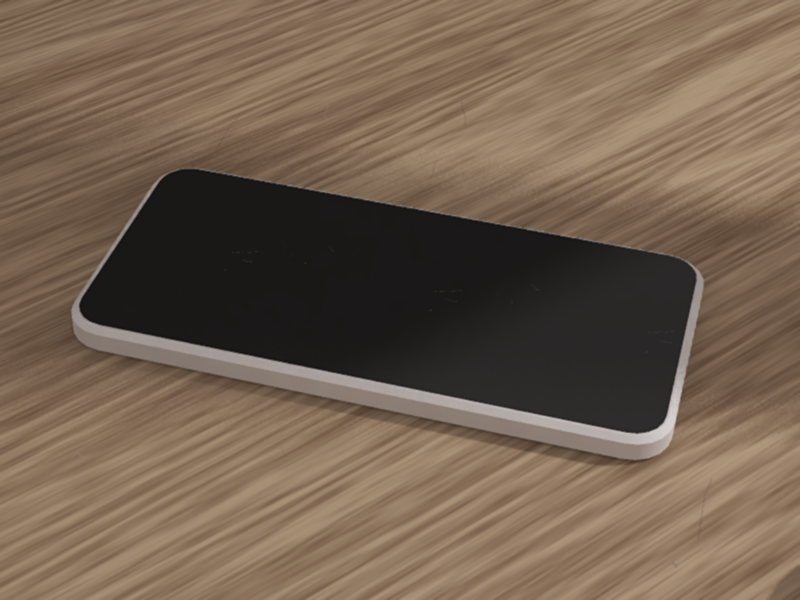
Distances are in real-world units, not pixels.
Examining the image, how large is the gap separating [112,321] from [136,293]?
0.012 m

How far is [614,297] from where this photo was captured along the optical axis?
1.393 ft

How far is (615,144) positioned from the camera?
1.616 ft

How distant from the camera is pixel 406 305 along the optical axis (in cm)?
42.0

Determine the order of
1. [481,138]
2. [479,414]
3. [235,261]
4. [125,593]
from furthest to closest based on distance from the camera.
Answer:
[481,138] → [235,261] → [479,414] → [125,593]

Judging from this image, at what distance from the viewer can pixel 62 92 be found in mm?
507

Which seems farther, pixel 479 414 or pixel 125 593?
pixel 479 414

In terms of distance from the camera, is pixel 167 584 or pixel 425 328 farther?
pixel 425 328

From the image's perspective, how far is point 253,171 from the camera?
47.7cm

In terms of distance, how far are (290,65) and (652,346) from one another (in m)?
0.170

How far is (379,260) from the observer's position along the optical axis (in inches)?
17.08

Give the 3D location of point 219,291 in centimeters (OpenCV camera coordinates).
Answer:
(-4.6, -0.2, 42.3)

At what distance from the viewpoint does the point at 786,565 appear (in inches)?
14.47

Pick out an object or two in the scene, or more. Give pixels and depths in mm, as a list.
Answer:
- phone [400,310]: 419 mm

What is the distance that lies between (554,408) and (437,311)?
44 millimetres

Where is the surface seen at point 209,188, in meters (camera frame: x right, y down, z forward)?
(-0.052, -0.031, 0.456)

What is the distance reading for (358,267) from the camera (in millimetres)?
431

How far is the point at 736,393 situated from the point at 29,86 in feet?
0.775
